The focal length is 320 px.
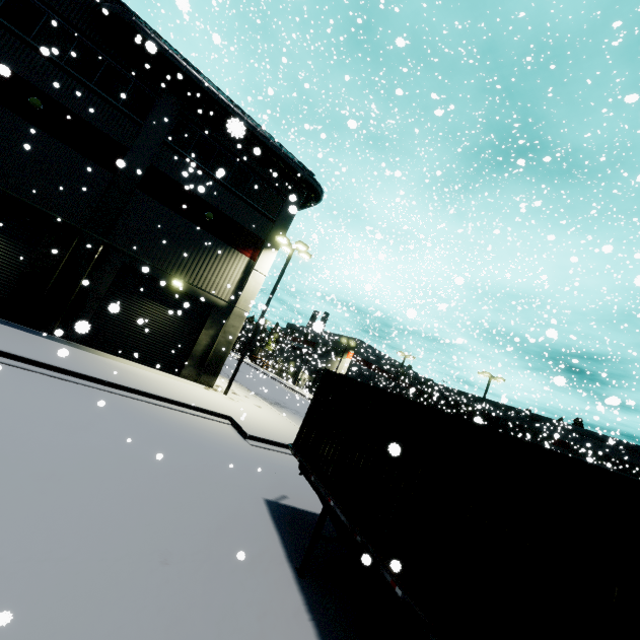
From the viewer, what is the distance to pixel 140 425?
942 cm

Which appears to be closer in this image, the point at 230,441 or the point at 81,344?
the point at 230,441

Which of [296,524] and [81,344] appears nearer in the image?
[296,524]

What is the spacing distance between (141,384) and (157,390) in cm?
65

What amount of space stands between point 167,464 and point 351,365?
143ft

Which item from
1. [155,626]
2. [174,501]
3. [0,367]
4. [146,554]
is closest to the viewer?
[155,626]

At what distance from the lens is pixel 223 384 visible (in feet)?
72.5

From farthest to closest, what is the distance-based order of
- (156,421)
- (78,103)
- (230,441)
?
(78,103) → (230,441) → (156,421)

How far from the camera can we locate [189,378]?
18310 mm

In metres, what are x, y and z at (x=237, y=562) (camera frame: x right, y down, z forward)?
(-1.39, 4.06, 5.40)

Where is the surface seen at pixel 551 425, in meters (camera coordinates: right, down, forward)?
(32.85, 15.05, 46.35)

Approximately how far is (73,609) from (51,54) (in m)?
19.8

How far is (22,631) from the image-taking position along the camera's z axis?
10.1 feet

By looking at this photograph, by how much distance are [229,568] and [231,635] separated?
122cm

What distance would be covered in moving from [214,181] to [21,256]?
9.51m

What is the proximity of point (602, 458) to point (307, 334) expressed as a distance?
4603cm

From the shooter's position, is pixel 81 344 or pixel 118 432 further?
pixel 81 344

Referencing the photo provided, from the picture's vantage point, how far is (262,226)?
19.9 metres

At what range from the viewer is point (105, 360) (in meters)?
14.3

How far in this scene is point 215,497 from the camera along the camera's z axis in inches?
284

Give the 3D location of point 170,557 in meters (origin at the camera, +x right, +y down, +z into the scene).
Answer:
(-2.25, 3.57, 4.85)

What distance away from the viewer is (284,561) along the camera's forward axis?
6.00m

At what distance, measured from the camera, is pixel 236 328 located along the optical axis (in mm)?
19372
